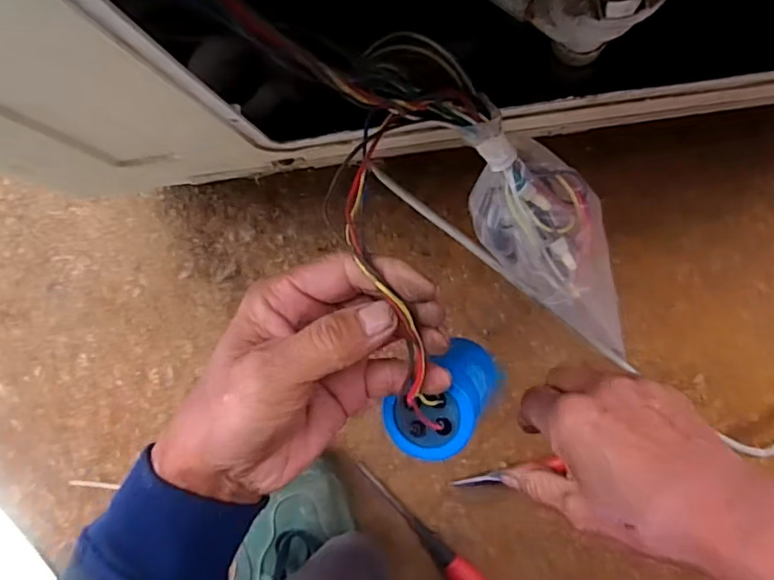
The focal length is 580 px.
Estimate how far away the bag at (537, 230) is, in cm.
35.2
